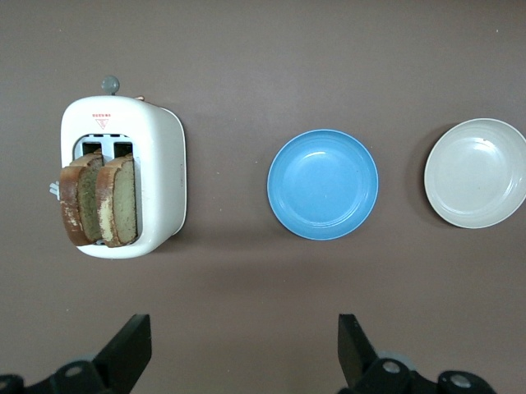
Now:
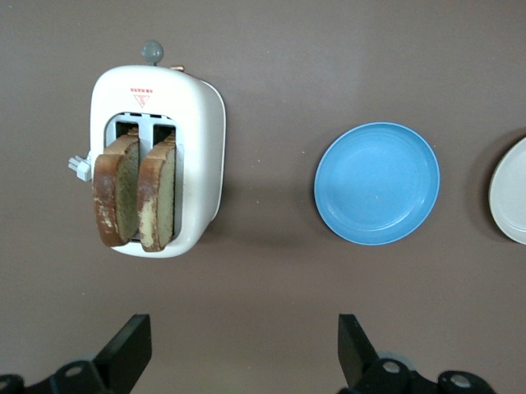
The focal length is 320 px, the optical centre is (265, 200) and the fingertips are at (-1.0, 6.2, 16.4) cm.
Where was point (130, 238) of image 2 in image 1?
[97, 239]
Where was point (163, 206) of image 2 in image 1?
[122, 207]
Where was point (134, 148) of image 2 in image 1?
[98, 163]
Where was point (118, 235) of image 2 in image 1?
[84, 234]
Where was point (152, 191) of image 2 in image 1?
[108, 192]
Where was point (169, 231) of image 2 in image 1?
[132, 232]
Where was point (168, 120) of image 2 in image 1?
[125, 138]
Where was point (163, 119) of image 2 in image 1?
[121, 137]
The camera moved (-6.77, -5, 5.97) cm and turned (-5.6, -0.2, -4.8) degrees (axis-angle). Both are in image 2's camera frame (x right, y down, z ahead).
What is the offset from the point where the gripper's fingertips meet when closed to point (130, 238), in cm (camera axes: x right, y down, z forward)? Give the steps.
Same point in image 1: (97, 239)
Lens distortion: small
Without the rotation = (97, 239) rotated by (5.6, 0.2, 4.8) degrees = (98, 194)
Shift in y = 194 - 238 = -44 px
Pixels from centre = 194 - 200 = -6 px
Depth = (focal length · move down - pixels from centre · move ahead) / shift = (320 · (-5) - (-6) · 5.97) / (-44) = (-1600 - (-35.82)) / (-44) = -1564.18 / (-44) = 35.5 cm
Right of the camera ≈ -15.2 cm
Down from the camera ≈ 4.3 cm
From the fingertips = (right, down, depth) - fingertips = (-15.2, 4.3, 35.5) - (-1.0, 6.2, 16.4) = (-14.2, -1.9, 19.1) cm
Would closing now pinch that exact spot? no
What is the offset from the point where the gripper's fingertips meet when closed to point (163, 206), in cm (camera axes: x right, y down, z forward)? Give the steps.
Same point in image 1: (122, 207)
Lens distortion: small
Without the rotation = (122, 207) rotated by (5.6, 0.2, 4.8) degrees = (124, 164)
Shift in y = 164 - 206 = -42 px
Pixels from centre = 164 - 200 = -36 px
Depth = (focal length · move down - pixels from centre · move ahead) / shift = (320 · (-5) - (-36) · 5.97) / (-42) = (-1600 - (-214.92)) / (-42) = -1385.08 / (-42) = 33.0 cm
Right of the camera = (x - centre x) · depth / focal length = (163 - 265) · 33.0 / 320 = -10.5 cm
Down from the camera = (y - centre y) · depth / focal length = (206 - 200) · 33.0 / 320 = 0.6 cm
From the fingertips = (right, down, depth) - fingertips = (-10.5, 0.6, 33.0) - (-1.0, 6.2, 16.4) = (-9.5, -5.6, 16.6) cm
Would closing now pinch that exact spot? no
